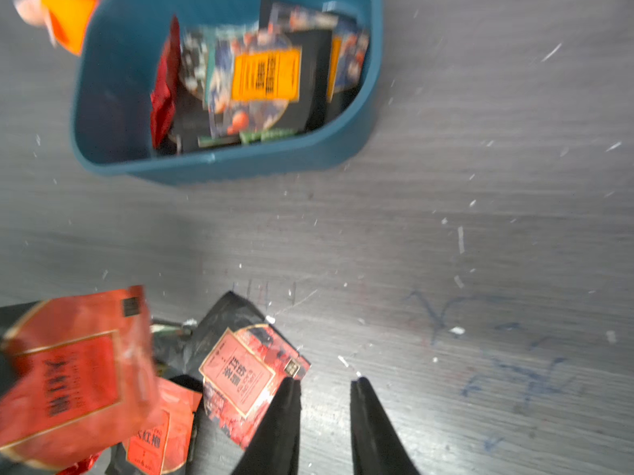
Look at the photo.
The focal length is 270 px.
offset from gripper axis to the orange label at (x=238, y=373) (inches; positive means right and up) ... -2.9, -3.7
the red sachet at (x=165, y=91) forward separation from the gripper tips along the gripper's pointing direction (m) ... 0.175
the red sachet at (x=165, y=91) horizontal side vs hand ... left
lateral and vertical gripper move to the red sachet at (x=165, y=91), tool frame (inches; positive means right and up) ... -5.3, 3.4
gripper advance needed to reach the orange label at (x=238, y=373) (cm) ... 7.8
